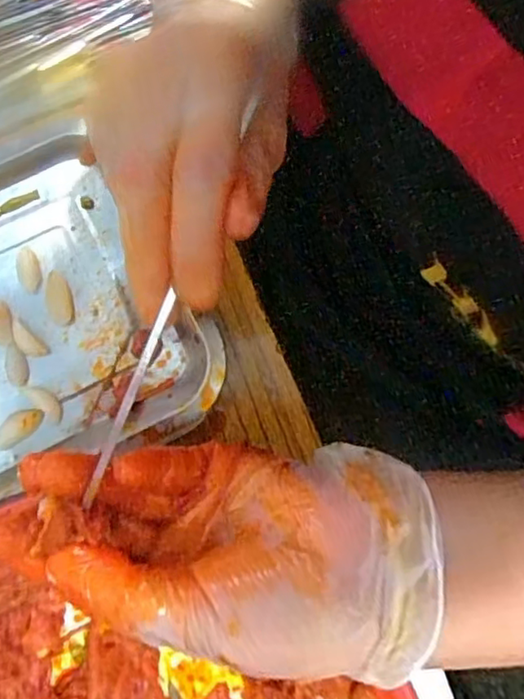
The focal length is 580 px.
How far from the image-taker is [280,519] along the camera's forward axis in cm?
23.2

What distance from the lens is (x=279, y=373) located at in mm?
352

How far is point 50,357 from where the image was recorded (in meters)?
0.33

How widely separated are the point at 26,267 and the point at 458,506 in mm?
236

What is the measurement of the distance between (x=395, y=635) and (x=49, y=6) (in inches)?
14.52

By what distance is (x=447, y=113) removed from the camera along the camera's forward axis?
0.741 feet

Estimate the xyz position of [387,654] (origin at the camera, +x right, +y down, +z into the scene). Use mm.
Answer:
(35, 87, 223)

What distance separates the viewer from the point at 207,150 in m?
0.17

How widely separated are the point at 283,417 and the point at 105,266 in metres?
0.13

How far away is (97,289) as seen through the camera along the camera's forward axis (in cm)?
32.8

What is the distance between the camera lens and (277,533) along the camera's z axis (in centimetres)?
23.1

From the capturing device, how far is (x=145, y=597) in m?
0.21

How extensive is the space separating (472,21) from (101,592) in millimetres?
237

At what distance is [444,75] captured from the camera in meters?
0.22

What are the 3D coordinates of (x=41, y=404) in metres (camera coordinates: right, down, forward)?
(-0.122, 0.026, 0.319)

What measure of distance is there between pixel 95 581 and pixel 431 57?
0.22m

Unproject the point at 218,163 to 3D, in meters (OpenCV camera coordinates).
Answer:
(-0.013, -0.059, 0.172)
